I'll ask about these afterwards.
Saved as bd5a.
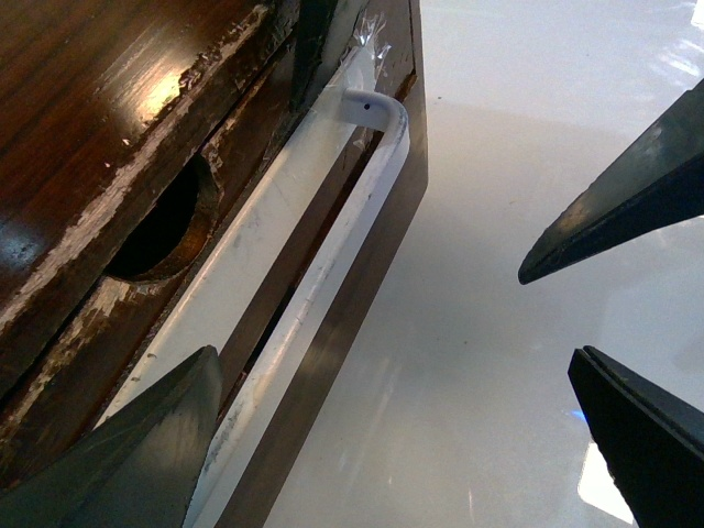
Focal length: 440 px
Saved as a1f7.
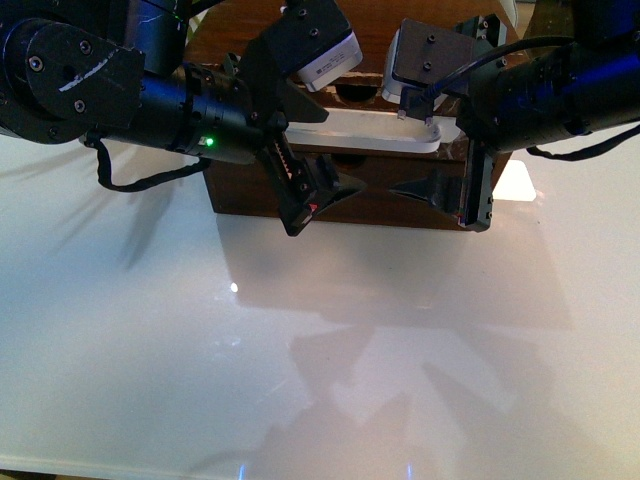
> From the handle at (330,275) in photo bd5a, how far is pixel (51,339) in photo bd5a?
2.8 inches.
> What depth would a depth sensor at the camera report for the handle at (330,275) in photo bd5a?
5.1 inches.
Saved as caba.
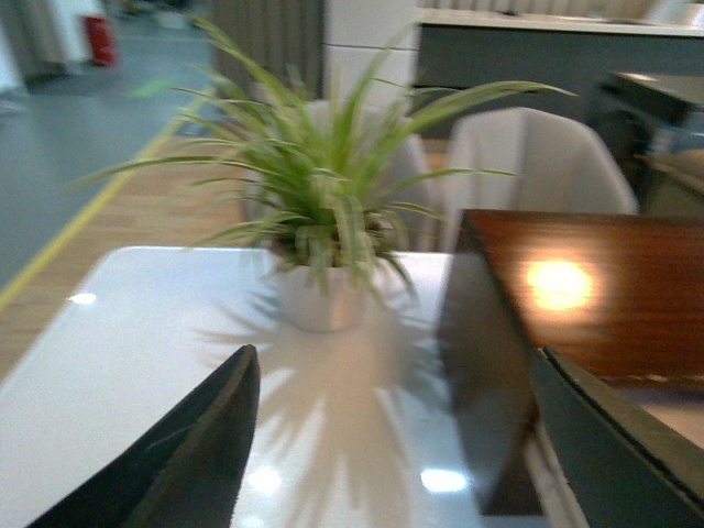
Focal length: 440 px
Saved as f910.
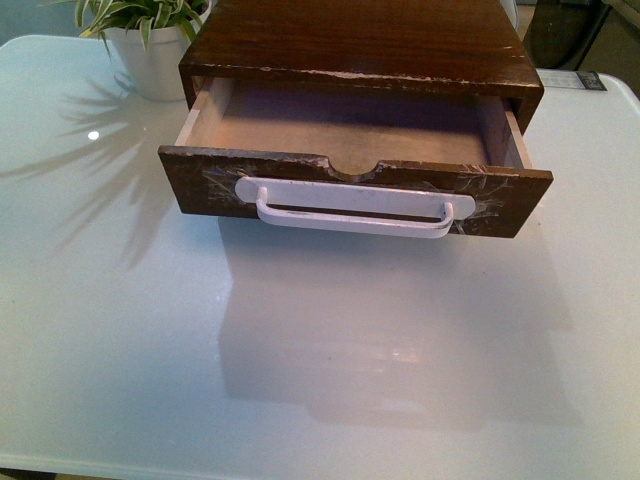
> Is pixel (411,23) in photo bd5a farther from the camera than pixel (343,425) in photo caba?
No.
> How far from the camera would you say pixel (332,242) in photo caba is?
20.6 inches.
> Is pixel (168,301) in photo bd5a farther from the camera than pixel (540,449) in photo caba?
No.
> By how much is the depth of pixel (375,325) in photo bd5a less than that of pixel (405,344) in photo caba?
12.8 inches.
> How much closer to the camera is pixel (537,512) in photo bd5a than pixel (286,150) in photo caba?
10.9 inches.
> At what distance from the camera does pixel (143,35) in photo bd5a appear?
4.9 inches.
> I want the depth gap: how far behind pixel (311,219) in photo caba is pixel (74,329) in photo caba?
3.3 inches.
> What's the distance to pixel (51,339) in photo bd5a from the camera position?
3.7 inches.
